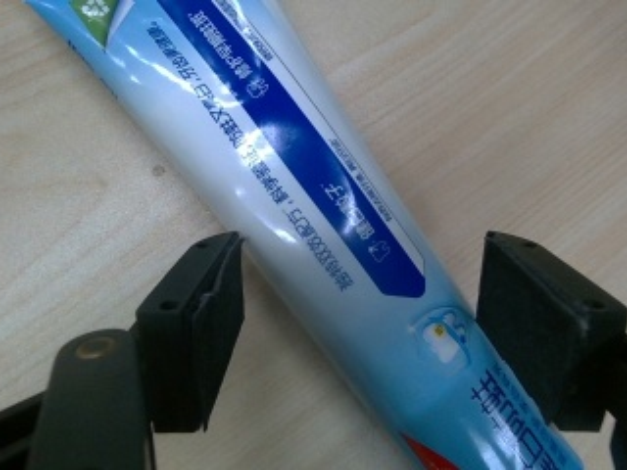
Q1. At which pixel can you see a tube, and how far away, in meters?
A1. 318,196, 0.097 metres

